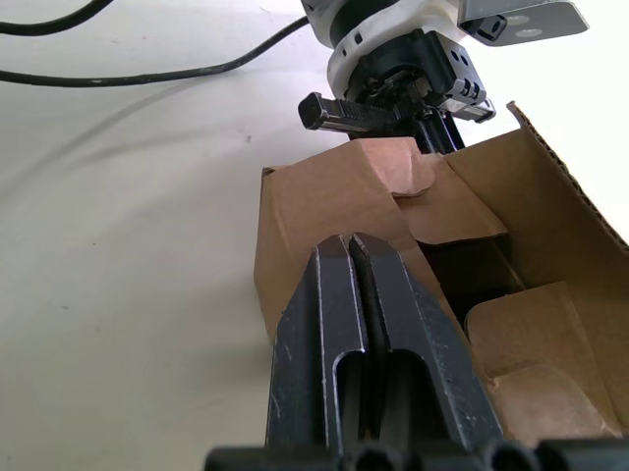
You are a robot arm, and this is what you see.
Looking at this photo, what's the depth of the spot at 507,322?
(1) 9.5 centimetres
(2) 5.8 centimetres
1
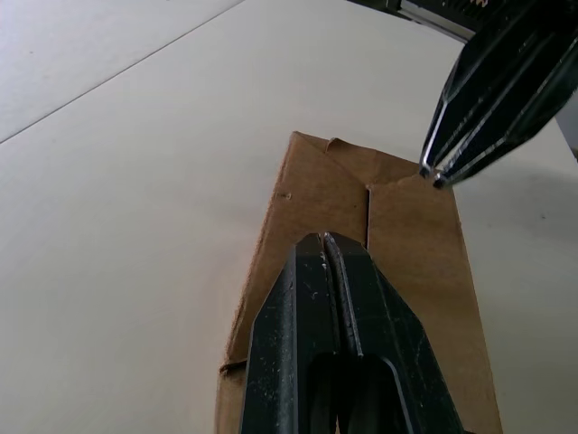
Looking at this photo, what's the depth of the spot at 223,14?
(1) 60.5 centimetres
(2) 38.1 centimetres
2
